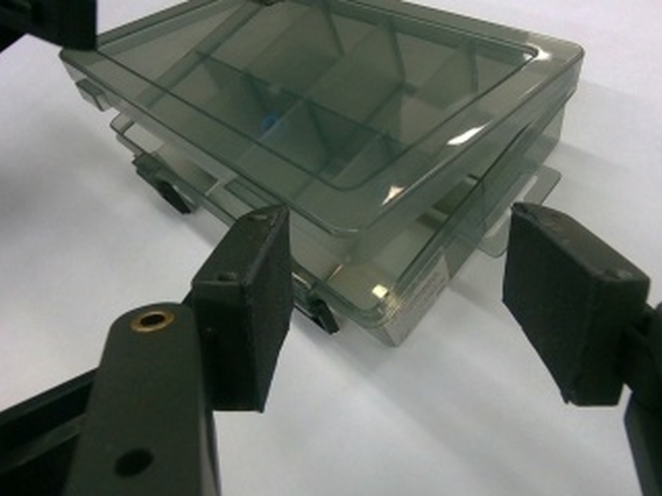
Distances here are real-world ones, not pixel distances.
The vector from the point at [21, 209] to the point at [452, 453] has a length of 309 mm.
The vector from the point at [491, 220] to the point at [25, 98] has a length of 405 mm.
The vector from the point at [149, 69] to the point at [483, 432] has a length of 245 mm.
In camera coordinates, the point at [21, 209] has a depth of 313 mm.
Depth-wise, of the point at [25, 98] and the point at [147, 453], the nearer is the point at [147, 453].
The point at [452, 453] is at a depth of 153 mm.
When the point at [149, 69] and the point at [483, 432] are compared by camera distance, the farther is the point at [149, 69].
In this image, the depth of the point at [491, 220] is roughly 157 mm.
